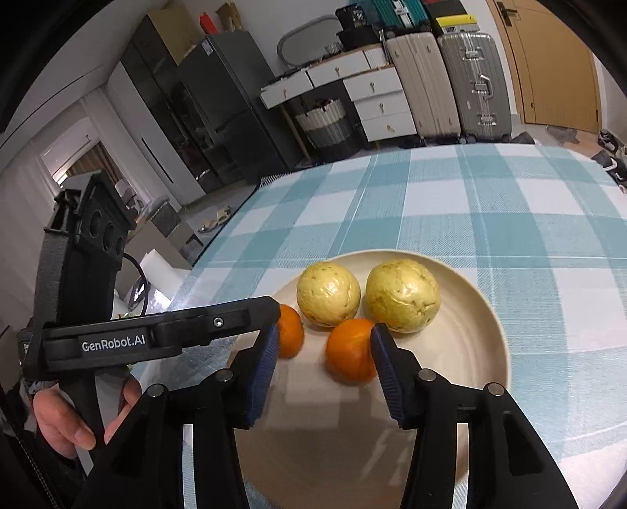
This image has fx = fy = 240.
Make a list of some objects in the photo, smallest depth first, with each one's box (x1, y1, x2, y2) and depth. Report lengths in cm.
1. beige round plate: [236, 250, 510, 509], 12.9 cm
2. orange fruit: [325, 318, 377, 383], 13.5 cm
3. orange fruit: [277, 304, 304, 358], 16.7 cm
4. white paper roll: [140, 249, 184, 300], 51.0 cm
5. white drawer dresser: [344, 65, 417, 141], 120.7 cm
6. laundry basket: [296, 99, 361, 162], 150.1 cm
7. black refrigerator: [121, 16, 303, 193], 156.7 cm

